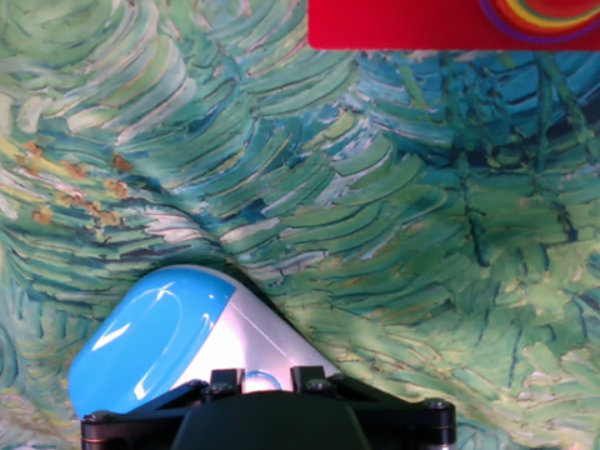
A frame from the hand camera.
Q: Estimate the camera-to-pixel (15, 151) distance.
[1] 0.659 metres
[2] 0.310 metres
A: [2]
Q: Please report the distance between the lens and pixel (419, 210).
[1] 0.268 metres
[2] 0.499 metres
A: [1]
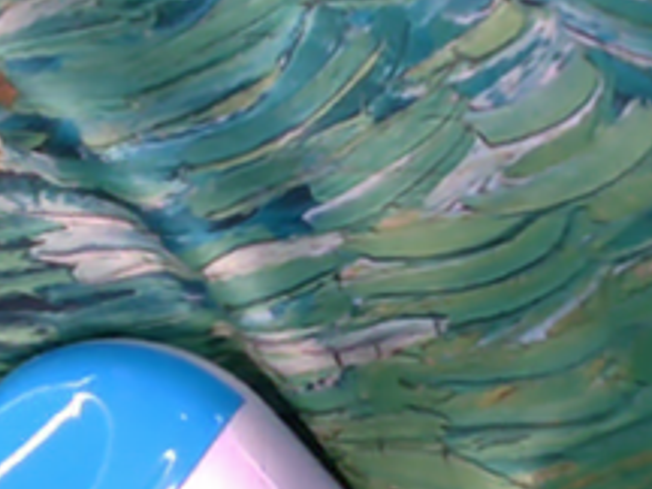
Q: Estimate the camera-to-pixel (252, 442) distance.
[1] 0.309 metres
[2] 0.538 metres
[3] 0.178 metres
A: [1]
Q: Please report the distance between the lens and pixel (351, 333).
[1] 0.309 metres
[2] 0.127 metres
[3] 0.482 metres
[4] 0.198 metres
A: [1]
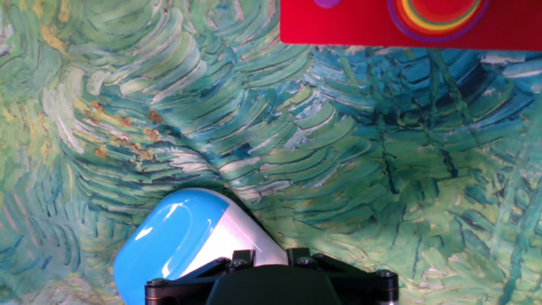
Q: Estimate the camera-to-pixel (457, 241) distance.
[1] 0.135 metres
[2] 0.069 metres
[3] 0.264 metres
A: [3]
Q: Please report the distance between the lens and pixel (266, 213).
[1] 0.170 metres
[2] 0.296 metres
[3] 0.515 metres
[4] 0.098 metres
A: [2]
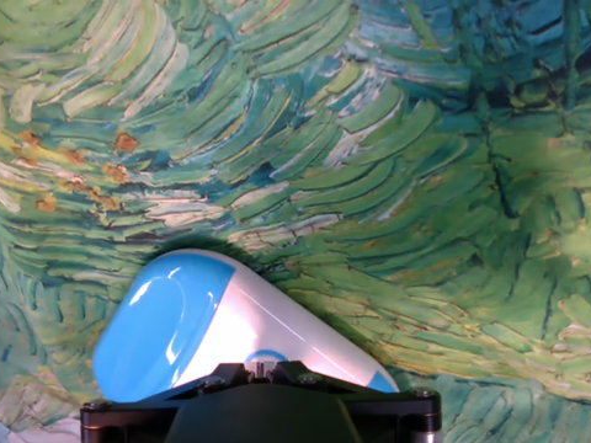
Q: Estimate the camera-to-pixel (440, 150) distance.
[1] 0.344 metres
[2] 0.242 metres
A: [2]
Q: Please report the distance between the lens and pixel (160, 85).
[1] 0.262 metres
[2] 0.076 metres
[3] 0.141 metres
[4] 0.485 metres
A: [1]
